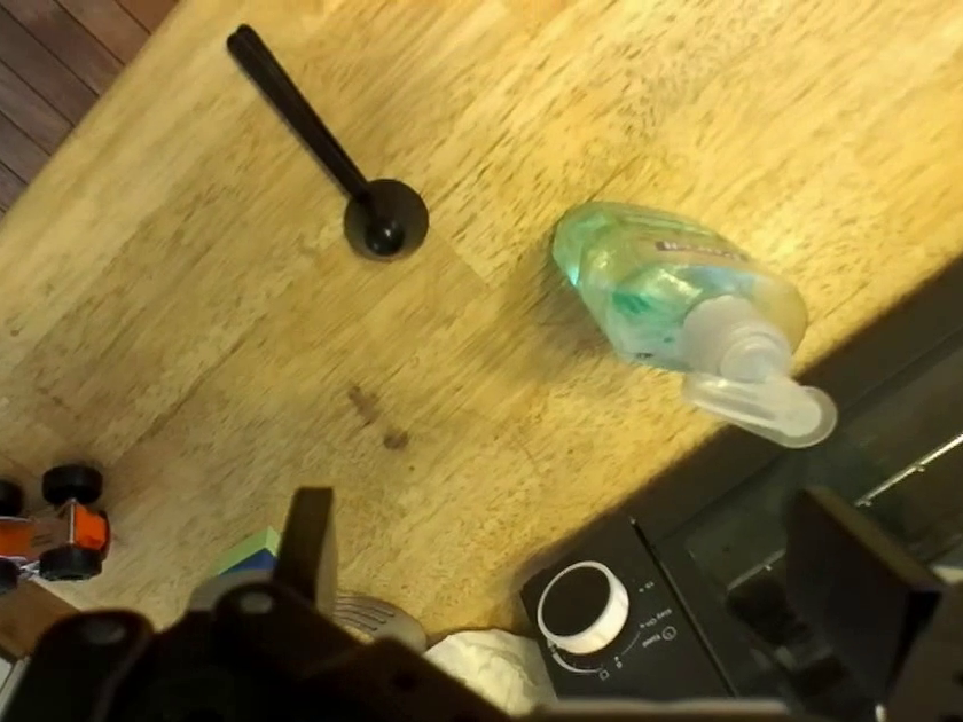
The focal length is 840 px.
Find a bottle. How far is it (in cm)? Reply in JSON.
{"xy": [699, 316], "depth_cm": 27.5}
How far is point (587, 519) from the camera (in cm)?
45.8
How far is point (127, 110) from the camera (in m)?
0.359
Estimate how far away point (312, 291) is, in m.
0.397
